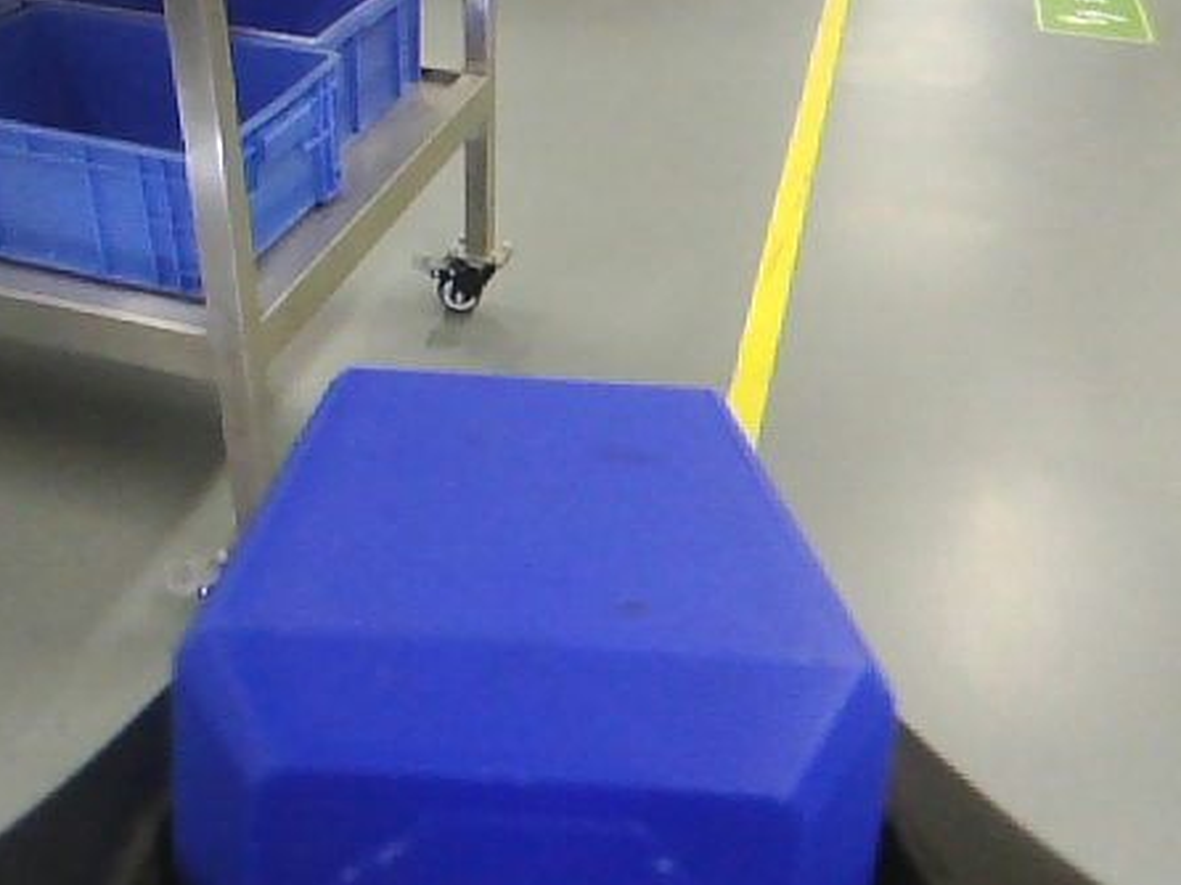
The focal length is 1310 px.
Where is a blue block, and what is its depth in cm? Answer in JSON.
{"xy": [528, 666], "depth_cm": 8.5}
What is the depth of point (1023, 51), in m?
3.016
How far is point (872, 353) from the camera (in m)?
2.006
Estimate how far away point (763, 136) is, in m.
2.627
